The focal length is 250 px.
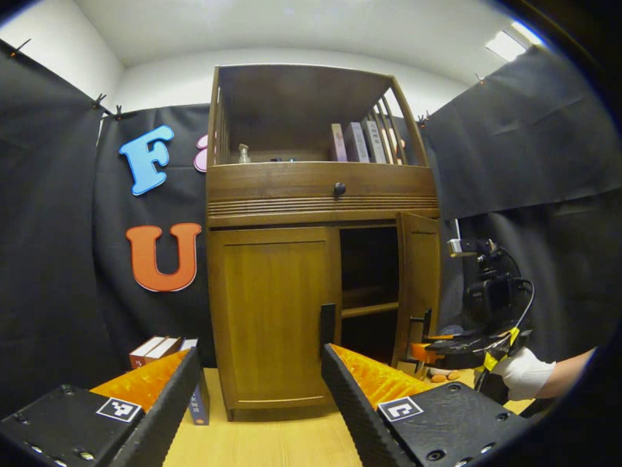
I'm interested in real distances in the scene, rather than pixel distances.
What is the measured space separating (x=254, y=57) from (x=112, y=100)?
105.0cm

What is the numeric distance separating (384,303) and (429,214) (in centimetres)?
28.0

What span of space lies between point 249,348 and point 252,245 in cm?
23.5

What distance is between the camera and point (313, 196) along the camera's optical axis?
19.26 inches

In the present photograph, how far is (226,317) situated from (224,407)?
36.0cm

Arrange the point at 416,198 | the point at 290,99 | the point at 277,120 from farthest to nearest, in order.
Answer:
1. the point at 277,120
2. the point at 290,99
3. the point at 416,198

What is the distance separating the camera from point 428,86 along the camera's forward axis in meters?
1.429

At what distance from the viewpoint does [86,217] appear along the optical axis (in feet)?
2.076

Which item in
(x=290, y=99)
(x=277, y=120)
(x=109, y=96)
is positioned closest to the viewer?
(x=290, y=99)

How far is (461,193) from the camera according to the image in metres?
1.076

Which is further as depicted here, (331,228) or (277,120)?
(277,120)

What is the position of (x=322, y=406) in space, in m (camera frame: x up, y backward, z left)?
(-0.525, -0.519, -0.058)

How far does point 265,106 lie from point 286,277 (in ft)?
2.116

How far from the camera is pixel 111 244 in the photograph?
2.395 ft

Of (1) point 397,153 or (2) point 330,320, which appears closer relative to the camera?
(2) point 330,320

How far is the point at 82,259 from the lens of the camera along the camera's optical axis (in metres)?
0.592

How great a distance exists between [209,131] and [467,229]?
1.191 metres

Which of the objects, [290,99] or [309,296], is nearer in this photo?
[309,296]

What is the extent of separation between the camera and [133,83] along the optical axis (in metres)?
1.118

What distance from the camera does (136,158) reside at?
806mm

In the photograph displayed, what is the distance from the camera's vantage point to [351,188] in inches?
20.02

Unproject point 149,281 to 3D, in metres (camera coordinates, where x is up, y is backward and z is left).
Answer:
(-0.208, -0.774, 0.600)

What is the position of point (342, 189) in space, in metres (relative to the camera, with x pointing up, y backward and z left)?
(0.098, -0.491, -0.066)
